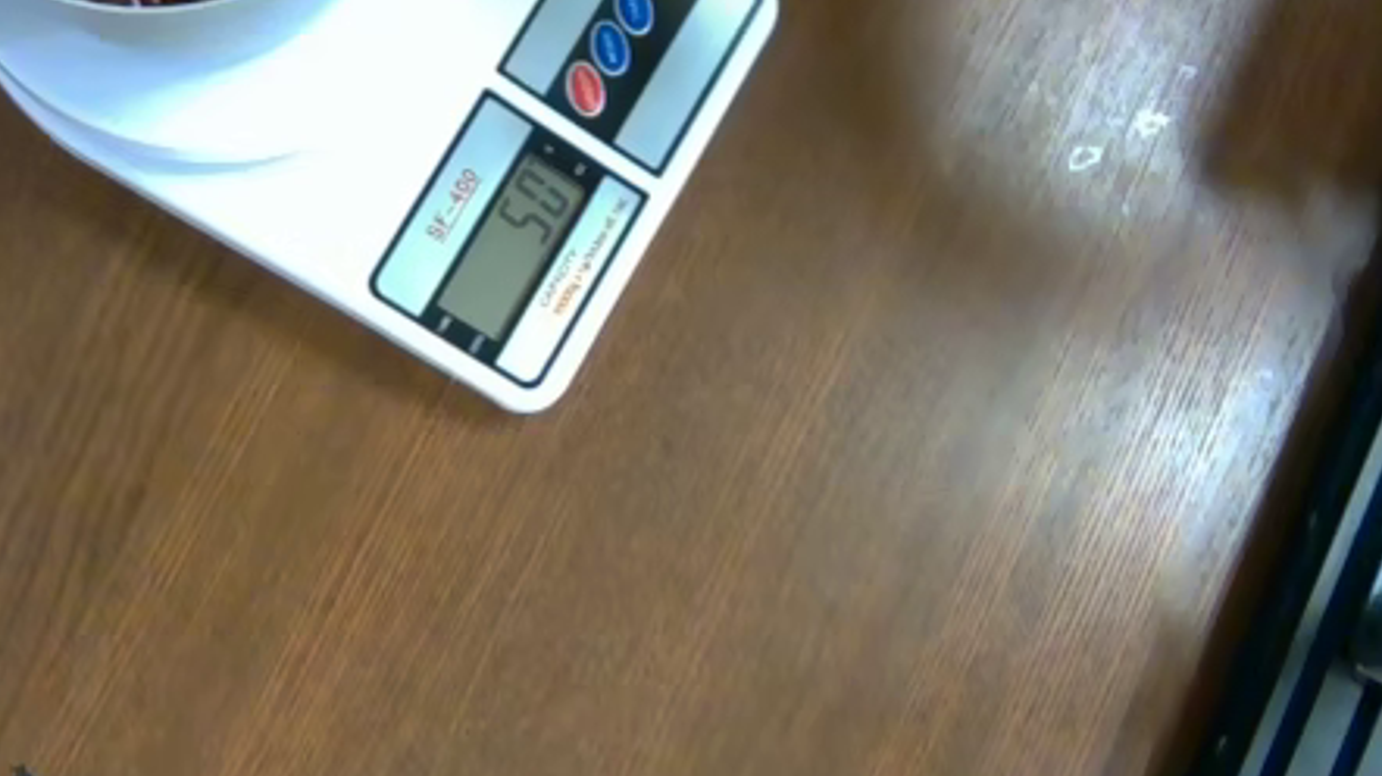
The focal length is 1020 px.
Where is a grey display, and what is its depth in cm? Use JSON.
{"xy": [533, 214], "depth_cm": 28.9}
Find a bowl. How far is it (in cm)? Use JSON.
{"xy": [232, 26], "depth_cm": 23.4}
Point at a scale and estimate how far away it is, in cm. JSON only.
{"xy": [436, 158], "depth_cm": 28.4}
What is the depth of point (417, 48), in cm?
27.6
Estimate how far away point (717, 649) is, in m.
0.303
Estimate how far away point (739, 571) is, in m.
0.305
